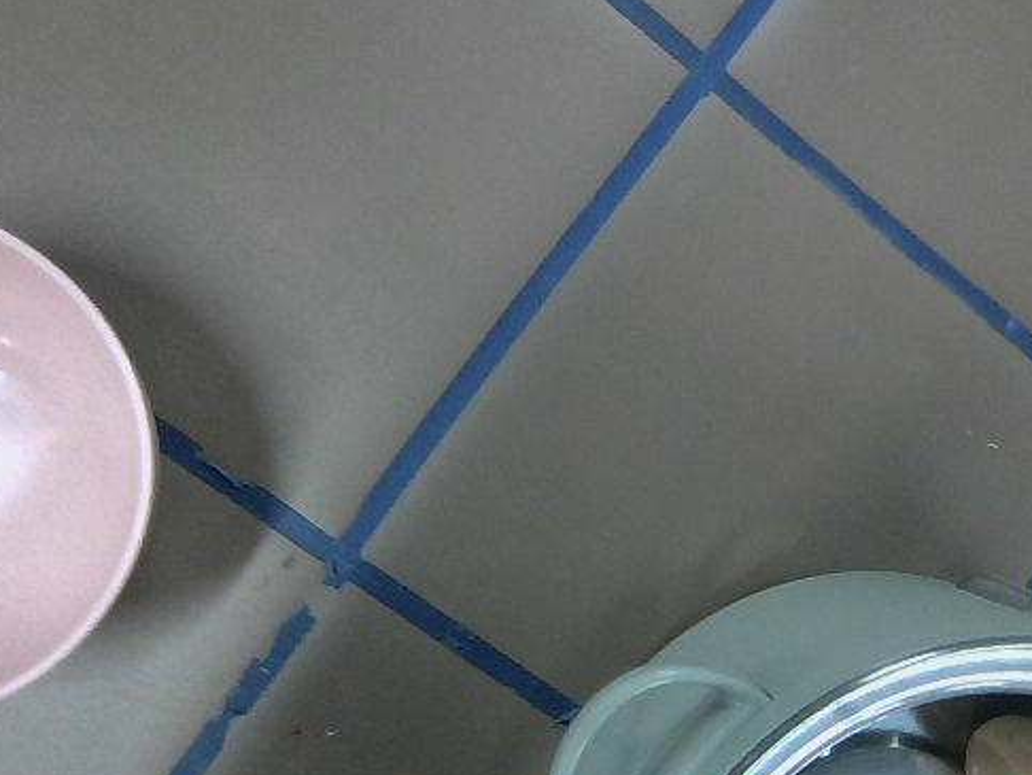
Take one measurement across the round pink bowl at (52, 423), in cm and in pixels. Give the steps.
Actual size ≈ 12.7 cm
Opposite edges: (53, 264), (53, 665)
Size in the image = 665 - 264 = 401 px
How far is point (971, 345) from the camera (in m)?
0.425
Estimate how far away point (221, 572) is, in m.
0.367
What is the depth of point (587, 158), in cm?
39.2
